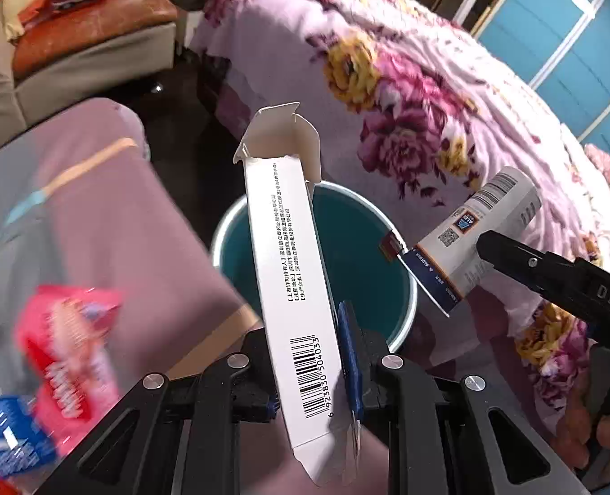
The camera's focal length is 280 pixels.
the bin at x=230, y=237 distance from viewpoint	28.7 centimetres
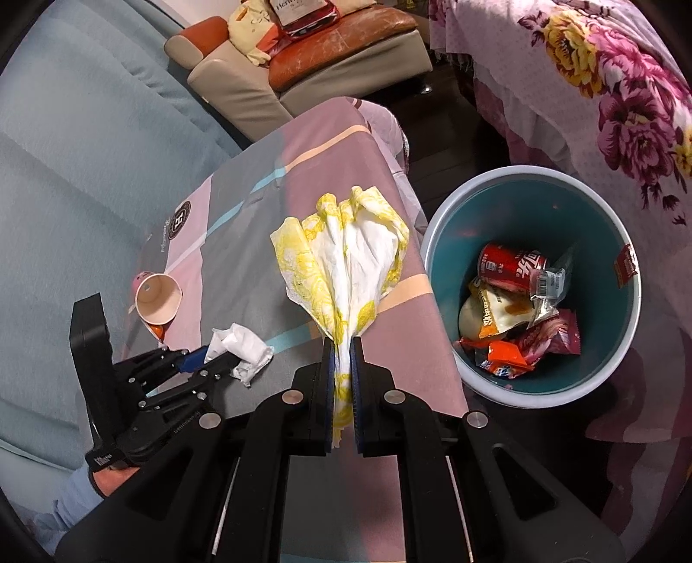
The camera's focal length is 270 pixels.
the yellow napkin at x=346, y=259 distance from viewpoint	13.0 centimetres
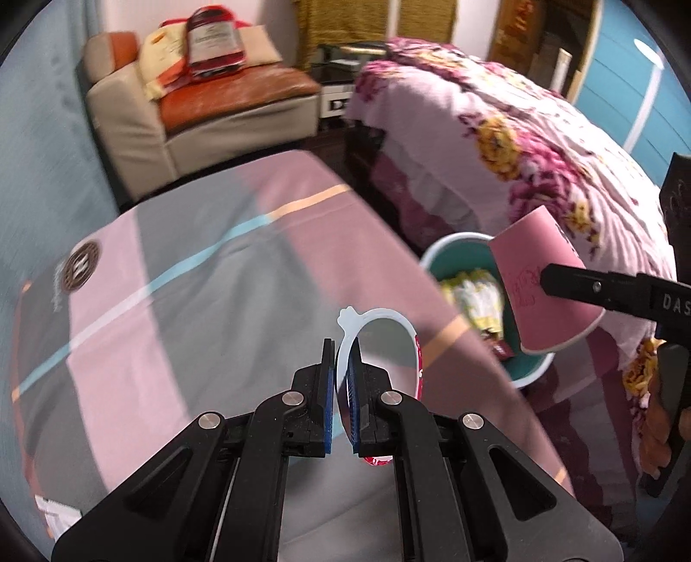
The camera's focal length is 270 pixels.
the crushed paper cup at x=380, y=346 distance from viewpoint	14.3 centimetres
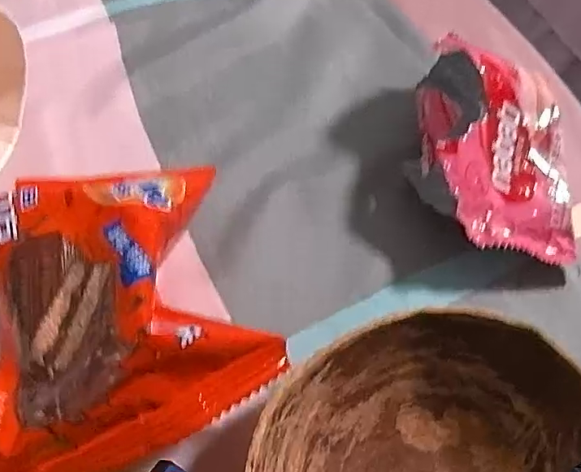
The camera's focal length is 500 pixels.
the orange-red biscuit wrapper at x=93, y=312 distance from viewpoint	10.7 centimetres
